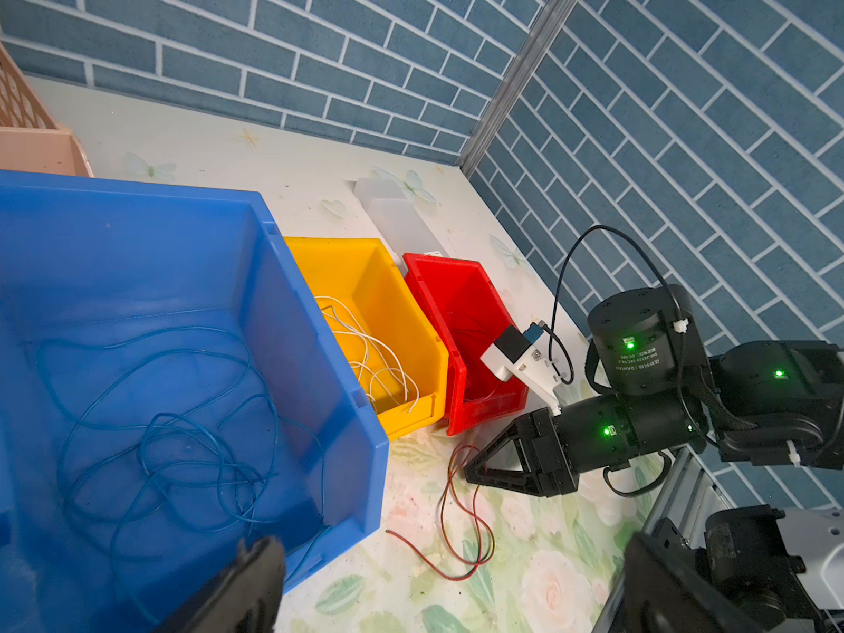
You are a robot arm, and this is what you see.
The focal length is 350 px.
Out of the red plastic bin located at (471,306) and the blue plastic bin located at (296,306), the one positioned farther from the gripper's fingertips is the red plastic bin.
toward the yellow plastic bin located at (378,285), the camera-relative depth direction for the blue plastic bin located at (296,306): farther
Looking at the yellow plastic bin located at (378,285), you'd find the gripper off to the right in this shot.
